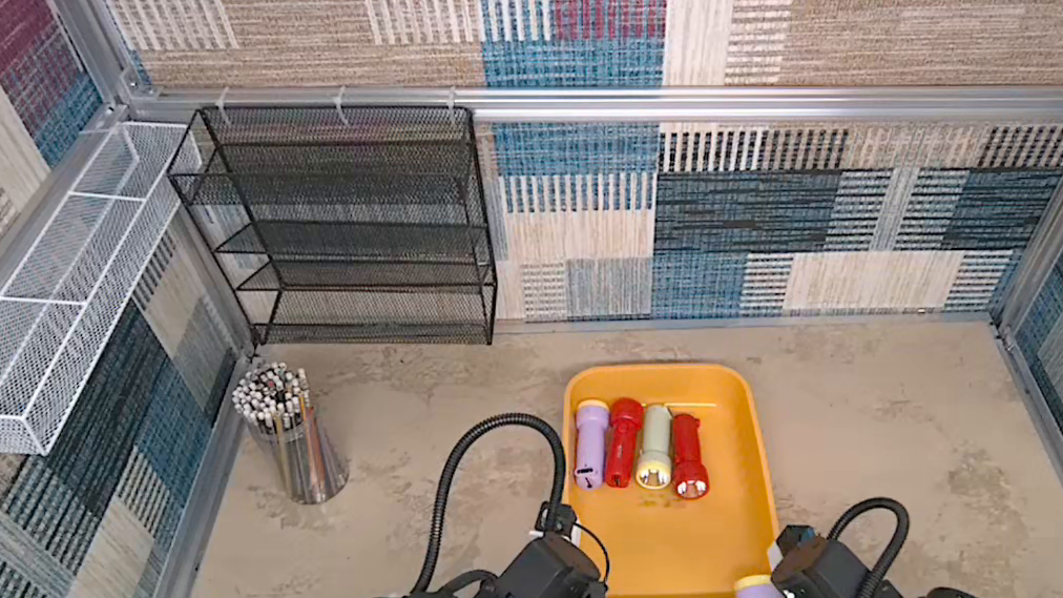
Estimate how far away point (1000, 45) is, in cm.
93.2
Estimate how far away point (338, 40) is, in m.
0.905
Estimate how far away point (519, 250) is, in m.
1.165
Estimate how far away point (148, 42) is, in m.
0.907
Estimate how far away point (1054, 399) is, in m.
1.161
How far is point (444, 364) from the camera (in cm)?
118.1
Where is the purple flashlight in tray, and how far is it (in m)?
(592, 469), 1.013 m
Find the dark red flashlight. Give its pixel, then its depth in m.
(626, 415), 1.071 m
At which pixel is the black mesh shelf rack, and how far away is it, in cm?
(334, 226), 111.4 cm
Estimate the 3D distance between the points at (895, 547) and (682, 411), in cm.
49.4
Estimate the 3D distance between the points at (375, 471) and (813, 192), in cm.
70.8
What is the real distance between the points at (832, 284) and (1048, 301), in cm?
30.8
